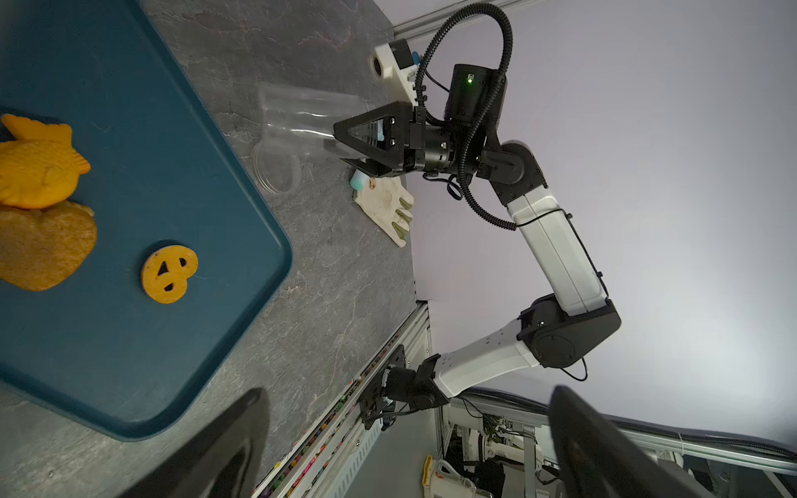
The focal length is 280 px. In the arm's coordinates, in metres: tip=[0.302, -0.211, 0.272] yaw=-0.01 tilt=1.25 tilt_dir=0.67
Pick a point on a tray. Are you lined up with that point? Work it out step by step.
Tray: pixel (112, 357)
Going straight down, the gripper lands at: (72, 351)
Error right in the image ~ 0.022 m
Error up in the image ~ -0.007 m
Image right, in the arm's axes = (cos(yaw), sin(yaw)) = (cos(-0.01), sin(-0.01)) = (1.000, -0.010)
Image up, in the arm's axes = (-sin(yaw), cos(yaw)) = (0.010, 1.000)
Move = error right * image right + error up * image up = 0.022 * (1.000, -0.010) + (-0.007) * (0.010, 1.000) = (0.022, -0.007) m
Goal = tip + move = (0.302, -0.211) + (0.022, -0.007) = (0.324, -0.218) m
Distance to move = sqrt(0.022**2 + (-0.007)**2) = 0.023 m
Lined up (within 0.02 m)? 0.023 >= 0.02, so no
